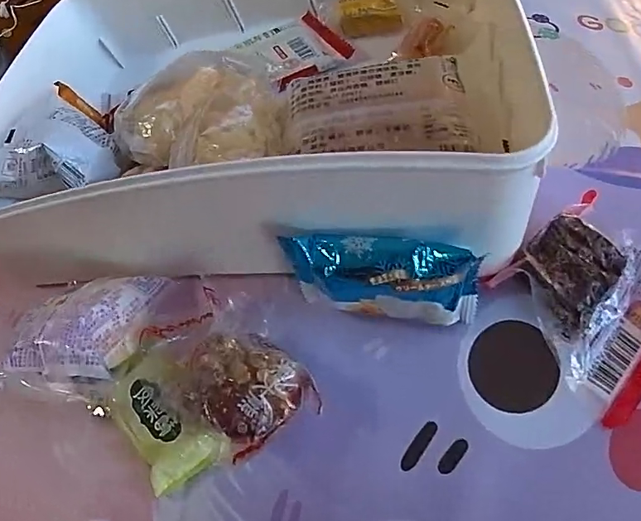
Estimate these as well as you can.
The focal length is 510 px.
What's the camera depth reading for the blue foil pack? Report lengths in metres.

0.185 m

Locate a white bin with one point.

[160, 217]

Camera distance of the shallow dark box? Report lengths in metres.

I don't see a shallow dark box.

Find a green packet and give the pixel.

[160, 422]

Find the depth of the spot at [596, 344]. Report lengths in metres.

0.193 m

In this picture, how far from the camera is the spot at [227, 55]? Report lengths in metres.

0.302 m

